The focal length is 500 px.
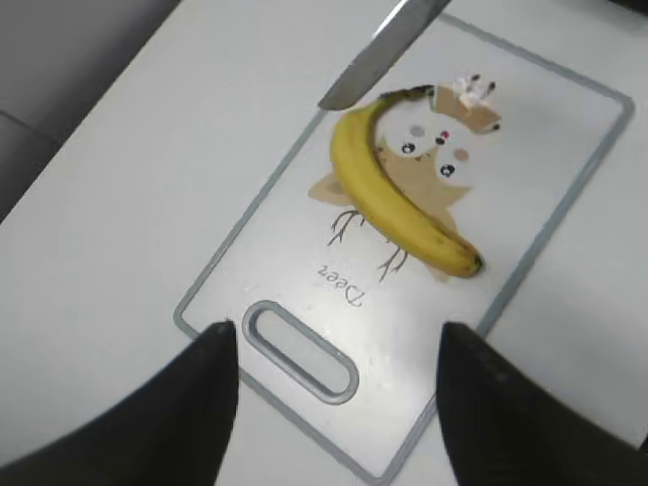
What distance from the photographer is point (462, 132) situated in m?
0.427

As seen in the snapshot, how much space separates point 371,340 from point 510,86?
246 millimetres

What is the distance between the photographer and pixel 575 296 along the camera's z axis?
0.380 meters

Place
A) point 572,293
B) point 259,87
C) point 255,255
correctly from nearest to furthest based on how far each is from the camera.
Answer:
point 572,293 < point 255,255 < point 259,87

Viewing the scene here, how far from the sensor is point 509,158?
0.414 m

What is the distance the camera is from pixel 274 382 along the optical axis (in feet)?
1.336

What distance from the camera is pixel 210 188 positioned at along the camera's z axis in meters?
0.466

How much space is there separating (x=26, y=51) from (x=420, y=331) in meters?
0.434

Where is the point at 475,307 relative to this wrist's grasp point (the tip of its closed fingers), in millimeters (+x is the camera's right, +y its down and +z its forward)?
(113, 31, 269)

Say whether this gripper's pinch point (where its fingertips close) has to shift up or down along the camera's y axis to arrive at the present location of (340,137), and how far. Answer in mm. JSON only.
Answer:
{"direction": "up", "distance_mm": 107}

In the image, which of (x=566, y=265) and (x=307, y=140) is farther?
(x=307, y=140)

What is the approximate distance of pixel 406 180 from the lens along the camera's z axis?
0.423m

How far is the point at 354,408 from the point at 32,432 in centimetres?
29.0

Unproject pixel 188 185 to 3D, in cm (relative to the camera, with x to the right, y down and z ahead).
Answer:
(-13.1, -3.8, 47.1)

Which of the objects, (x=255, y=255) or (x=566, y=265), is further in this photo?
(x=255, y=255)

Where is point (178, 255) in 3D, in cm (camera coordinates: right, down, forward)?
(-13.6, 2.7, 45.5)

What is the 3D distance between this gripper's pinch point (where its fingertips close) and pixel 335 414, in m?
0.295

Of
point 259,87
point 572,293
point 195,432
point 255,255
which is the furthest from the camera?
point 259,87

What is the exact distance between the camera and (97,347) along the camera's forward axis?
0.450 m

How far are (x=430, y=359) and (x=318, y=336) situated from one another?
0.298 feet

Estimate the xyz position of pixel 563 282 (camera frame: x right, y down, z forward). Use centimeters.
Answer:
(18.1, 4.4, 38.4)

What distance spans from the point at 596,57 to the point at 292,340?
13.73 inches

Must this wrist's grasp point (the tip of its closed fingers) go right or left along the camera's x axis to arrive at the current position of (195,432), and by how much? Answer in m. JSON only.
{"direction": "left", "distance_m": 0.027}

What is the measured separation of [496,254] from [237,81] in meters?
0.292

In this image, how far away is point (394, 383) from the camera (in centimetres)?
38.8

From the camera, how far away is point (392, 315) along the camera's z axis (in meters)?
0.399

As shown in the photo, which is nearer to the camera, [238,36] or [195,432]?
[195,432]
